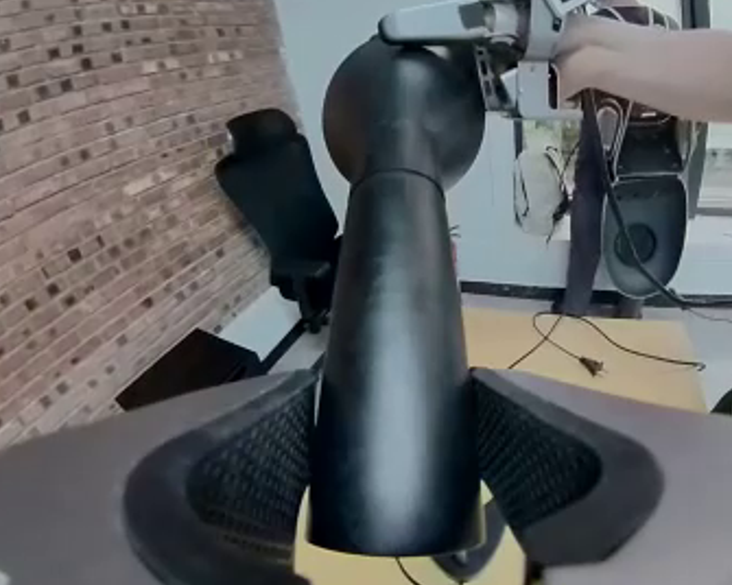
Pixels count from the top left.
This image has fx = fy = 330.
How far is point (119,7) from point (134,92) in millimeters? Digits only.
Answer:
337
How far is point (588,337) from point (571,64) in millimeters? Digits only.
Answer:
522
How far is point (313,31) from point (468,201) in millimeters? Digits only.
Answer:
1235
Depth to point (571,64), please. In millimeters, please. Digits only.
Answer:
210
